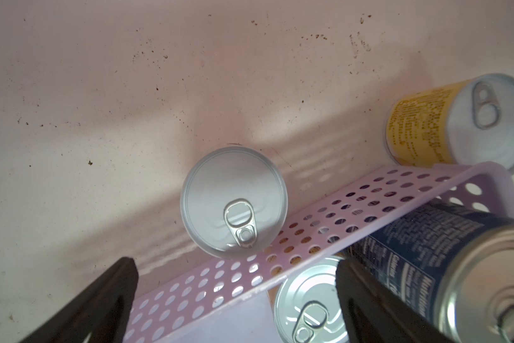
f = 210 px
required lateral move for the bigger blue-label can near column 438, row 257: right
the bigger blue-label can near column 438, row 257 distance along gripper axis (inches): 0.5
